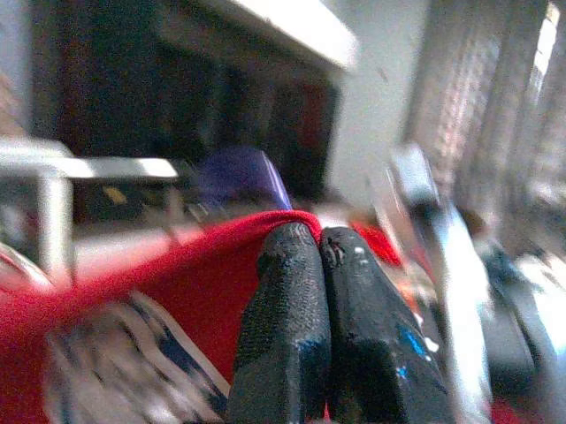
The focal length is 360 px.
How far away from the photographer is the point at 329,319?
64 mm

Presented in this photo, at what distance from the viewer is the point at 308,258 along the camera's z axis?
0.236 feet

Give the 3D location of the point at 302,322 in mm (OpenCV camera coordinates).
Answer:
(2, 18, 57)

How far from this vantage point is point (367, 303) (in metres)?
0.064

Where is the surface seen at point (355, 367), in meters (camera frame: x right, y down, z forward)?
(0.011, 0.025, 0.058)

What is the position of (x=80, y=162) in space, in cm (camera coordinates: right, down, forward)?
(-45.2, -10.4, 78.4)

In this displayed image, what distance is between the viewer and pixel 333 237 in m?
0.081

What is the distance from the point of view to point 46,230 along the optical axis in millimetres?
956

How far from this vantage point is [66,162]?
2.504 feet

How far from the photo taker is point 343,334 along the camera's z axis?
6.1 centimetres

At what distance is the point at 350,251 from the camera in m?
0.076

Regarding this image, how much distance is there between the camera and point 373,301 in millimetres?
64
